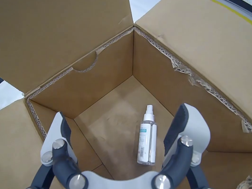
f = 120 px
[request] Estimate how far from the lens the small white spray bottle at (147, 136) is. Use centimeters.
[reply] 25.3 cm
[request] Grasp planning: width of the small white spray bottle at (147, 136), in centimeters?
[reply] 3.9 cm
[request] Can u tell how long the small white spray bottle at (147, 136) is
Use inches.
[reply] 5.2 in
